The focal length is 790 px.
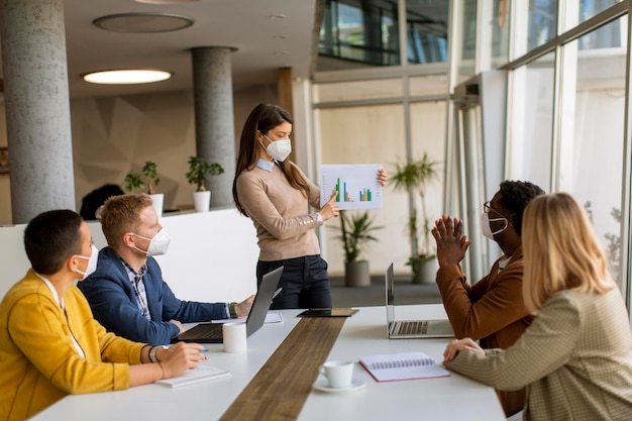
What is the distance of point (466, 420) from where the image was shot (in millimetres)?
1971

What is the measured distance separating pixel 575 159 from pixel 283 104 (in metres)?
6.49

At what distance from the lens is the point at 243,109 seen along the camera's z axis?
13.0 m

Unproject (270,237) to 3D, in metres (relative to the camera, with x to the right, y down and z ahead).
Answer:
(-0.23, 0.14, 3.97)

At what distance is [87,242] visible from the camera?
245 cm

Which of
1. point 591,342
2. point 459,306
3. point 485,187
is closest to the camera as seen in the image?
point 591,342

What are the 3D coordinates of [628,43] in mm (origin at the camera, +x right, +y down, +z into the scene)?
(1669, -890, 4230)

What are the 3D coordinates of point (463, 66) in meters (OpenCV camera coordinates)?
(1.97, -1.92, 10.52)

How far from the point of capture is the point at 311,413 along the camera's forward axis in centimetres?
206

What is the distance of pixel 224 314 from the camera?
3449 mm

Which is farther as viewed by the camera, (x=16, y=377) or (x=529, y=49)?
(x=529, y=49)

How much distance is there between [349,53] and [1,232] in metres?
7.90

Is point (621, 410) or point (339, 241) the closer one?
point (621, 410)

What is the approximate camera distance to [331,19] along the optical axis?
11875 mm

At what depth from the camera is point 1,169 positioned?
501 inches

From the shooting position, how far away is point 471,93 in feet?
28.3

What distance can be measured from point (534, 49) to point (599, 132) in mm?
1696

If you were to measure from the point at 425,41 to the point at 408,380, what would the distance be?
9.97 metres

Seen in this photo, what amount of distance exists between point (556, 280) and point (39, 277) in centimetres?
150

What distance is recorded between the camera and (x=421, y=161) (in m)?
11.6

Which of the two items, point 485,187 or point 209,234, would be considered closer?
point 209,234

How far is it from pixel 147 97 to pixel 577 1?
30.3ft

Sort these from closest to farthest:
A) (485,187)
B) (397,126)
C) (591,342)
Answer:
(591,342)
(485,187)
(397,126)
